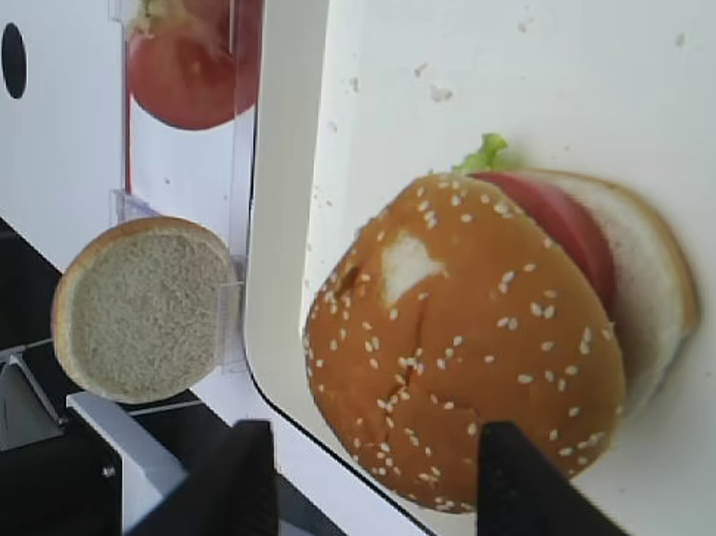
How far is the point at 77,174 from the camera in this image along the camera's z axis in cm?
52.0

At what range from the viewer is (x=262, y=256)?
1.015 ft

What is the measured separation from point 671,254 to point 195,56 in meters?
0.200

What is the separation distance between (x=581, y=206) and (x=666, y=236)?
22 mm

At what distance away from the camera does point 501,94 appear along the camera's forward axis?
0.741ft

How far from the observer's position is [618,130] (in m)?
0.197

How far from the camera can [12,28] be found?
586 mm

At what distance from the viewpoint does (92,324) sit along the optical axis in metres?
0.310

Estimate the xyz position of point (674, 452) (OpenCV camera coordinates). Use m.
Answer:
(0.087, 0.051, 0.195)

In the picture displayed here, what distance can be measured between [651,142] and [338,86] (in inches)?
5.32

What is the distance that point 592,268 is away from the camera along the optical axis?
0.589ft

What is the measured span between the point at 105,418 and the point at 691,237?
0.400 m

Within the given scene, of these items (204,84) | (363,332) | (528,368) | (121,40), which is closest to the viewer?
(528,368)

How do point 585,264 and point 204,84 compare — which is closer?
point 585,264

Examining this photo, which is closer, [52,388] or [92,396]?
[92,396]

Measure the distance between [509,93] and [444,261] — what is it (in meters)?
0.081

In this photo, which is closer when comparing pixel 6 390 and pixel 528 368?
pixel 528 368

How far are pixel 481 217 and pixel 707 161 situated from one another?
61mm

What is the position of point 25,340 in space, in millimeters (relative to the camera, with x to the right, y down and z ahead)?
(-1422, 313, 3143)

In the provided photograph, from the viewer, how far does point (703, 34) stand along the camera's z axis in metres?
0.177

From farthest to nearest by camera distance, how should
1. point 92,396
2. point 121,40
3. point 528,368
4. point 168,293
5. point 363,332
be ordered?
point 92,396 → point 121,40 → point 168,293 → point 363,332 → point 528,368

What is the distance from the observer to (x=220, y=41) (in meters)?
0.296

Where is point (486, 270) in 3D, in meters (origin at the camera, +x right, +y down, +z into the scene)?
(0.030, 0.001, 0.164)
